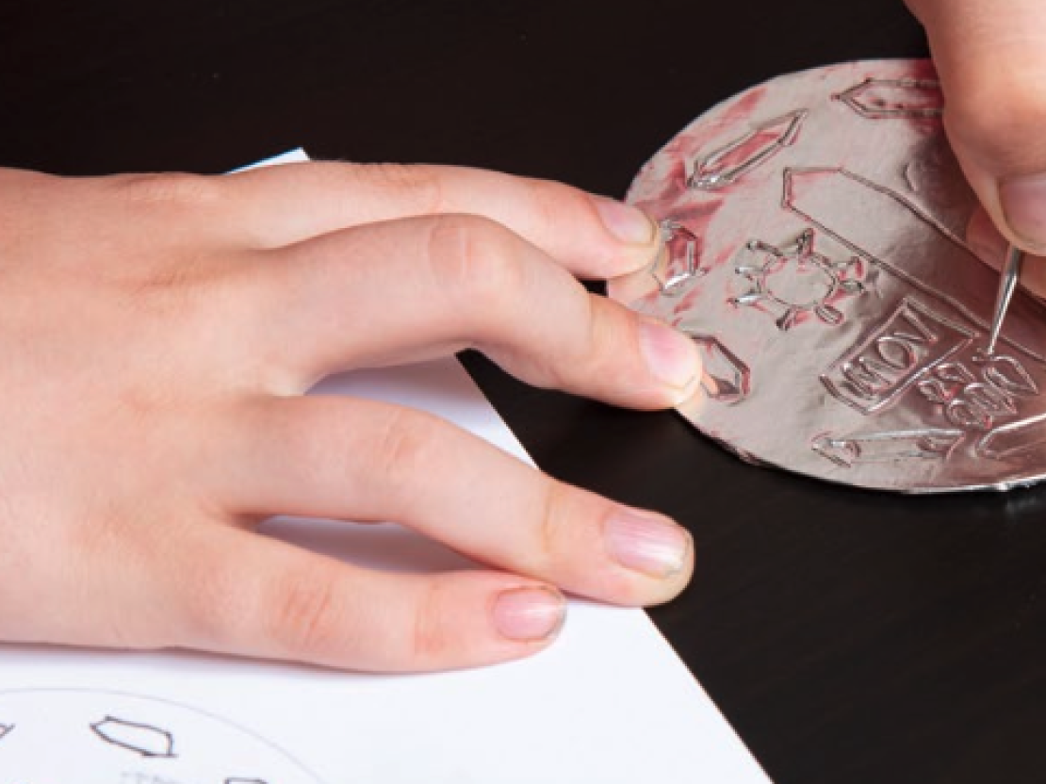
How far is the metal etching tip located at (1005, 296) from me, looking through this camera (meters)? 0.429 m.
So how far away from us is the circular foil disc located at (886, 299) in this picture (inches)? 17.1 in.
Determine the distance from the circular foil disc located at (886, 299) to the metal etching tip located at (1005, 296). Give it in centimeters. 2.0 cm.
